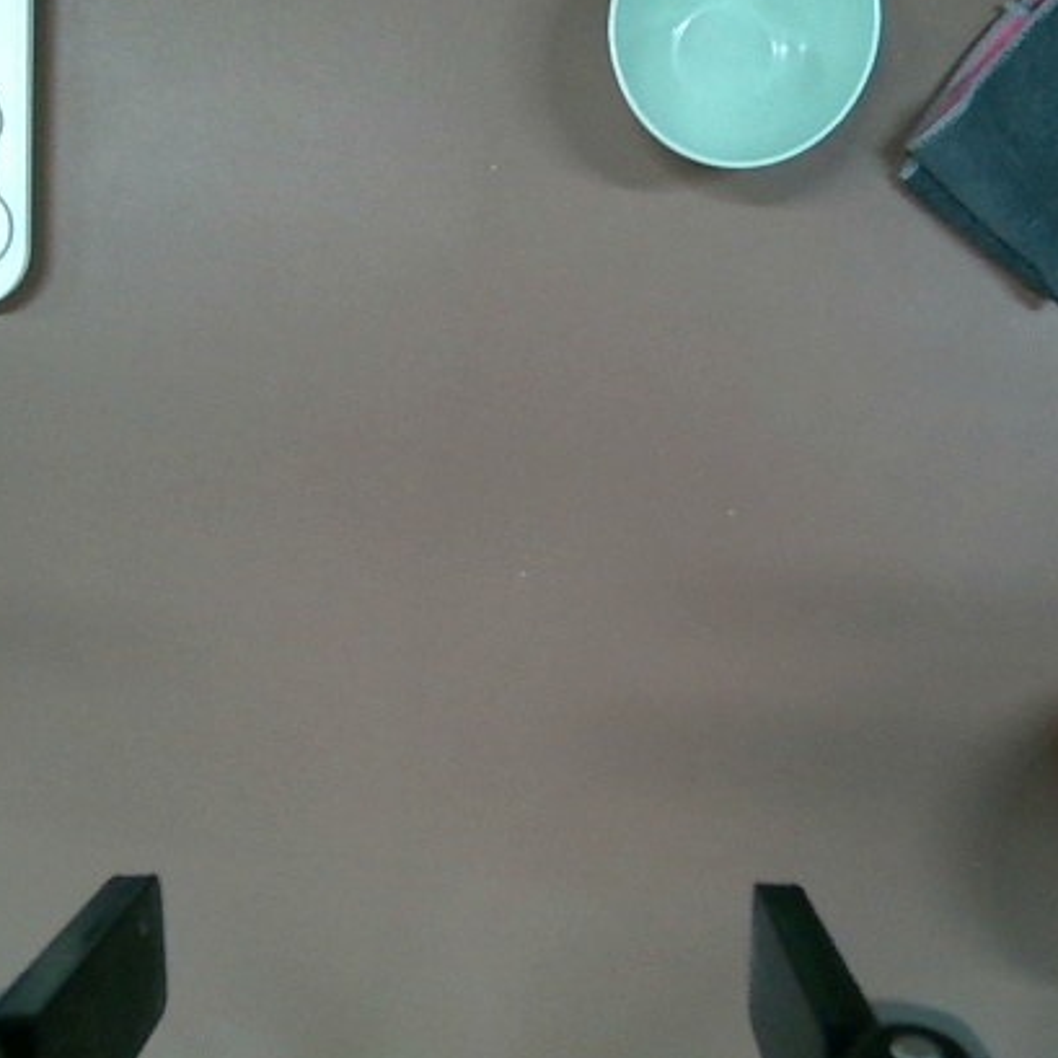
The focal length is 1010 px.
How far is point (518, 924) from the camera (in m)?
0.600
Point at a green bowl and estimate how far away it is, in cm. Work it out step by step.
Pixel: (746, 19)
Edges: (609, 42), (878, 42)
Apparent span = 878 - 609 = 269 px
Physical span ≈ 12.0 cm
Depth = focal length * physical span / apparent span = 1010 * 12.0 / 269 = 45.1 cm
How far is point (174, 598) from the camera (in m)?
0.556
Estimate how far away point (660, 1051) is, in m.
0.619
